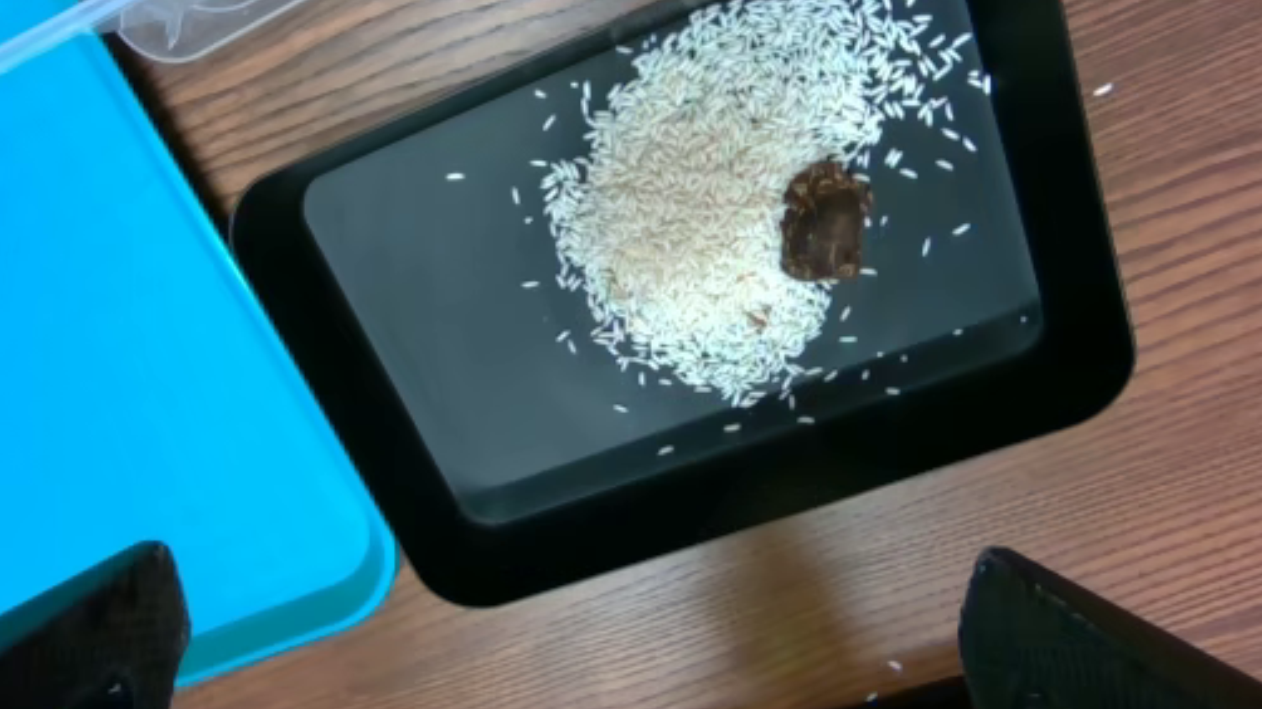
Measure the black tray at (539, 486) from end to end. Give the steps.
True size ≈ 28.3 cm
Edges: (345, 440), (1082, 119)
Size in pixels = √((1082 - 345)² + (440 - 119)²) = 804 px
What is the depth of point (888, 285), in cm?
30.9
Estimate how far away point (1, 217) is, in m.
0.317
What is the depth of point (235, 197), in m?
0.313
